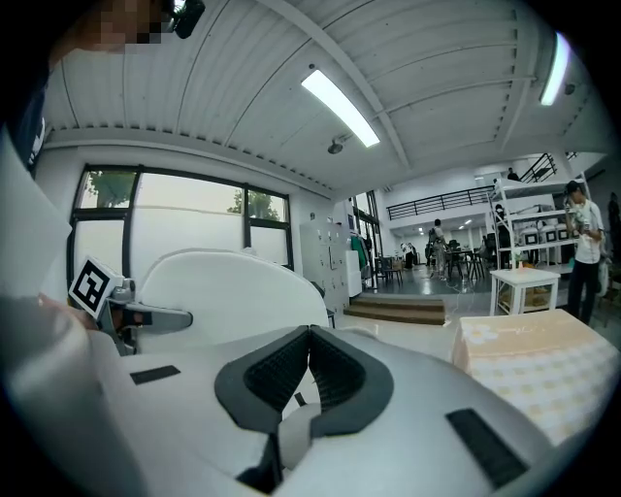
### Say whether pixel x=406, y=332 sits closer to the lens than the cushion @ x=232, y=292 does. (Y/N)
N

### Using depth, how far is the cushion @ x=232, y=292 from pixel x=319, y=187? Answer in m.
Roughly 3.31 metres

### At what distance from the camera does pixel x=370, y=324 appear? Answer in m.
Roughly 2.17 metres

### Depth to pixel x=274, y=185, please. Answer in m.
Roughly 2.54 metres

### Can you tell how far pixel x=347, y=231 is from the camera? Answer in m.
Roughly 3.13 metres

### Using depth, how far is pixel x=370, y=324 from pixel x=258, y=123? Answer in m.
Roughly 3.30 metres

